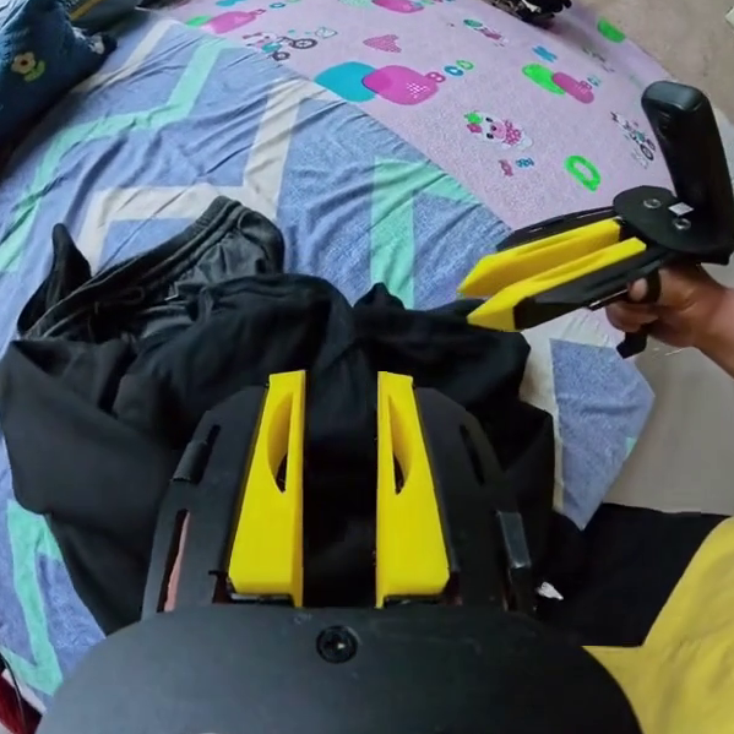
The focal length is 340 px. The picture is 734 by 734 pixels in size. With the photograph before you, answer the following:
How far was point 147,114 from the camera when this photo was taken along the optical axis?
41.0 centimetres

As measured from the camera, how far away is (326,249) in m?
0.39

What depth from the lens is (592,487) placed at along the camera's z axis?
1.213ft

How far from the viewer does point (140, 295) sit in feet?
1.04

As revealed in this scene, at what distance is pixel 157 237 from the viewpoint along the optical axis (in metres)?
0.37

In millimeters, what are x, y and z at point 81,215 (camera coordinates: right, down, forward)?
(-405, -223, 361)

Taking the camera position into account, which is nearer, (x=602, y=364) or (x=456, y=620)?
(x=456, y=620)

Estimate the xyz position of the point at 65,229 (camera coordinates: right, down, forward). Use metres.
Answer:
(-0.364, -0.172, 0.300)

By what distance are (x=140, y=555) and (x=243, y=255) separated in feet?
0.99

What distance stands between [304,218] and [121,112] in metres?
0.44

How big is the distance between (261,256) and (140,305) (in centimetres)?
14.3

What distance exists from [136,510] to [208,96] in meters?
0.61

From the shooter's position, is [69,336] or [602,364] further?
[602,364]

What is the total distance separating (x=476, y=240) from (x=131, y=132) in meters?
0.56

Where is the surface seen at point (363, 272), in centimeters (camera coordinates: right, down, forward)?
(-0.4, -10.8, 38.7)

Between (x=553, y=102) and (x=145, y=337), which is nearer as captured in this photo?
(x=145, y=337)

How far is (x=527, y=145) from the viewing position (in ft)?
1.86

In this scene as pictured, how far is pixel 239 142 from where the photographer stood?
415 millimetres

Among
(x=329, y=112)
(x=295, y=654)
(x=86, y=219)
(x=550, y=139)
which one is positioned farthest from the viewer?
(x=550, y=139)

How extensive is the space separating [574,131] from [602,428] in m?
0.70

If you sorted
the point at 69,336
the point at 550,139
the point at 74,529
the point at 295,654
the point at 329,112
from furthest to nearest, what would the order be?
the point at 550,139 → the point at 329,112 → the point at 69,336 → the point at 74,529 → the point at 295,654

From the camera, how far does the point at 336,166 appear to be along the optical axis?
422mm

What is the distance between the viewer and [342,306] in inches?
10.52
